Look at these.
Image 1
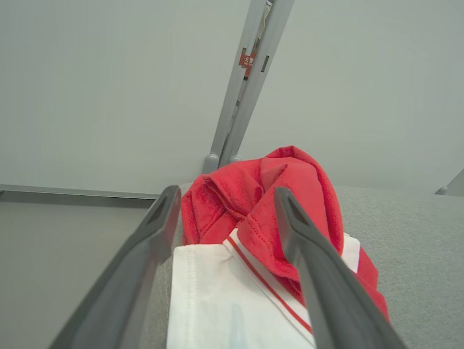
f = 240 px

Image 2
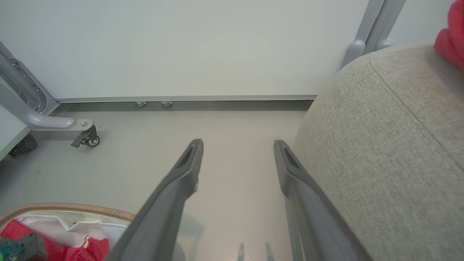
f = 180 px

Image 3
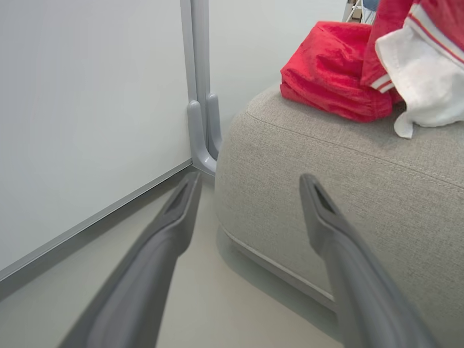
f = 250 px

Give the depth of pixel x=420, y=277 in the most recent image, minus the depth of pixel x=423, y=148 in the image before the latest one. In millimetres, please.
135 mm.
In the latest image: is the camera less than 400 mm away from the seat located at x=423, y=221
Yes.
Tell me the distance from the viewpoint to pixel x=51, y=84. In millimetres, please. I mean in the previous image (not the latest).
558 mm.
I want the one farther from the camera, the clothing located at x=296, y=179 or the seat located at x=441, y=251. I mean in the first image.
The seat.
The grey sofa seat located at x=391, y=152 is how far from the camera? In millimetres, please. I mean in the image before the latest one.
124 mm.
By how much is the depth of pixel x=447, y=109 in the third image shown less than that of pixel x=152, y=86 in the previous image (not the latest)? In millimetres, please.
305 mm.
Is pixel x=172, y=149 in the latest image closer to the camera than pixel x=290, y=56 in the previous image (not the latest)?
No.
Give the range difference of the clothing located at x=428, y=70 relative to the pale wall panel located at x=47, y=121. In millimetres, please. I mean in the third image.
-155 mm.
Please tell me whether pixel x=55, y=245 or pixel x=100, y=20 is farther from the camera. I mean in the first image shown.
Pixel x=55, y=245.
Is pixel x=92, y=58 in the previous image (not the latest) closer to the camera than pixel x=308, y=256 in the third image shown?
No.
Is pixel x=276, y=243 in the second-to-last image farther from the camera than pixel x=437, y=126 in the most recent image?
Yes.
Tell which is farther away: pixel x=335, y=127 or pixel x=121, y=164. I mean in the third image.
Pixel x=121, y=164.
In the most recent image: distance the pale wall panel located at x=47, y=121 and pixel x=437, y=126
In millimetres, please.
530 mm.
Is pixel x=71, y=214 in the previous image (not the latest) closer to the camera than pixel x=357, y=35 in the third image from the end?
Yes.
